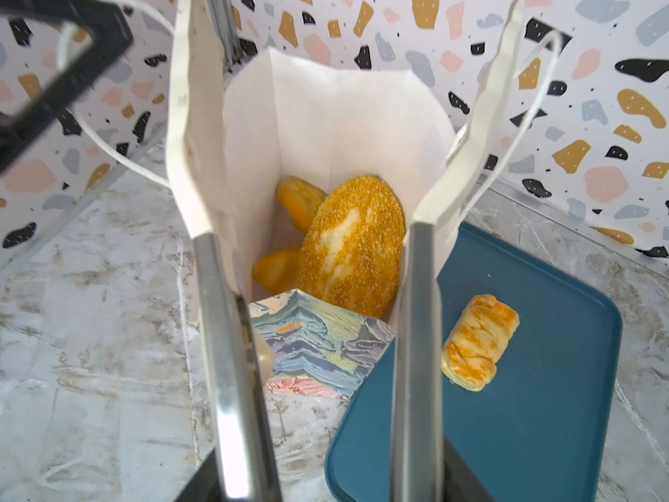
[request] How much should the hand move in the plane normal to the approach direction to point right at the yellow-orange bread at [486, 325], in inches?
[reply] The in-plane displacement from the gripper axis to the yellow-orange bread at [486, 325] amounts to 7.3 in right and 6.5 in down.
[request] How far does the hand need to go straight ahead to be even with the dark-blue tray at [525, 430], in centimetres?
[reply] About 19.5 cm.
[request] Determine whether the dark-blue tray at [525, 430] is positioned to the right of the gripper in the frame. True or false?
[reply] true
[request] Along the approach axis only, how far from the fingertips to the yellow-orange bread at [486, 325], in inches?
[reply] Approximately 10.0 in.
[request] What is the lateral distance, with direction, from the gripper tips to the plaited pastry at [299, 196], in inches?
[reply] Just about 1.3 in left.
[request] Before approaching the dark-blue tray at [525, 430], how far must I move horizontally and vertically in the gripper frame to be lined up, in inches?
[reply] The in-plane displacement from the gripper axis to the dark-blue tray at [525, 430] amounts to 9.0 in right and 10.3 in down.
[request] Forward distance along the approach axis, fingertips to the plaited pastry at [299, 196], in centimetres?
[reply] Around 28.4 cm forward.
